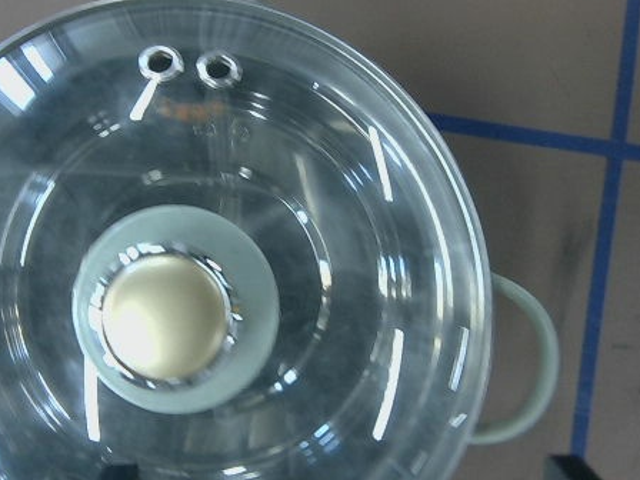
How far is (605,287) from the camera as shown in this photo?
1.357ft

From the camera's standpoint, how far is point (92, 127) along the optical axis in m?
0.29

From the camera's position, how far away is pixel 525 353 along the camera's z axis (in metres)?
0.41

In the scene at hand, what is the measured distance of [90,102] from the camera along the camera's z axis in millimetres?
285

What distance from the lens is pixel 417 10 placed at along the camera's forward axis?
1.323 ft

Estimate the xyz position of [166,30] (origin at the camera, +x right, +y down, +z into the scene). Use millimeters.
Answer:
(-64, -88, 272)

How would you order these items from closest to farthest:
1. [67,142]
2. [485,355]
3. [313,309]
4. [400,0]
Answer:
[485,355] → [67,142] → [313,309] → [400,0]

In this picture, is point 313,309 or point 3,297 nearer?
point 3,297

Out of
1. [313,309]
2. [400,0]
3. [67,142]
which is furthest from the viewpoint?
[400,0]

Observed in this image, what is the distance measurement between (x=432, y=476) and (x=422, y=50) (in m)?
0.25

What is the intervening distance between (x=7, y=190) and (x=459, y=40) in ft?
0.89

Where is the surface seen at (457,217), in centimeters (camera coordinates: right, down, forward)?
(5.6, -0.9, 27.3)

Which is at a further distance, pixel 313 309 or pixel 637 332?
pixel 637 332

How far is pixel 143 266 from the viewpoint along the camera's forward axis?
210mm

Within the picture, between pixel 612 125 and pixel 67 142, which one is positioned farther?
pixel 612 125

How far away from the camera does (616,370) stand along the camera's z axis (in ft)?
1.36

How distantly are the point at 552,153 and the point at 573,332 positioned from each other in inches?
4.34

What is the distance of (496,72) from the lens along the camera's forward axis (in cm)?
40.7

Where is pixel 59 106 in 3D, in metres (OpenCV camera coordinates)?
(-0.113, -0.058, 0.281)

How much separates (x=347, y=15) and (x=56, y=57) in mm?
192

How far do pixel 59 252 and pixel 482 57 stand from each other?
0.27 m

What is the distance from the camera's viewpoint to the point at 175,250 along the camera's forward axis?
21.6cm

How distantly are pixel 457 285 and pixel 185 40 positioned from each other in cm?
15.4
